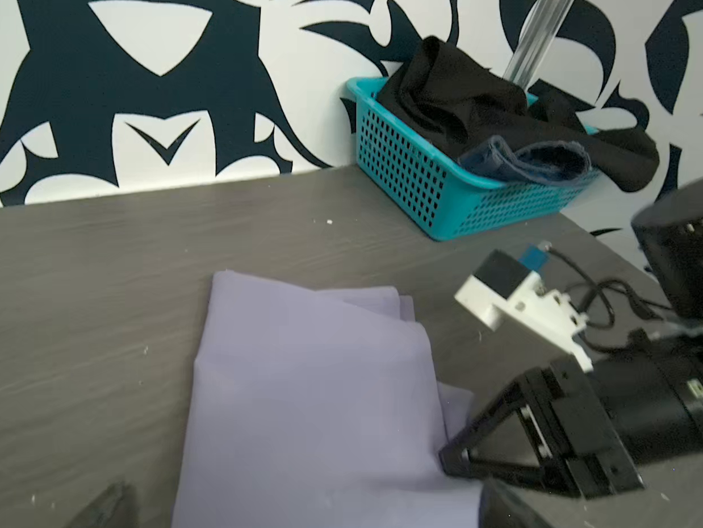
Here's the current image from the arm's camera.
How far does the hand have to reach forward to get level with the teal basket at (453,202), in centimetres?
36.7 cm along the approach axis.
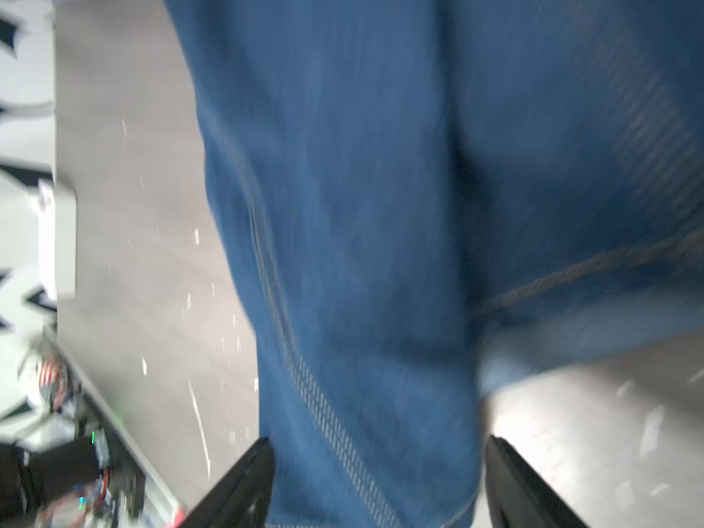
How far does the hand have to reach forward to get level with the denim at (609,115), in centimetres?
5.2 cm along the approach axis.
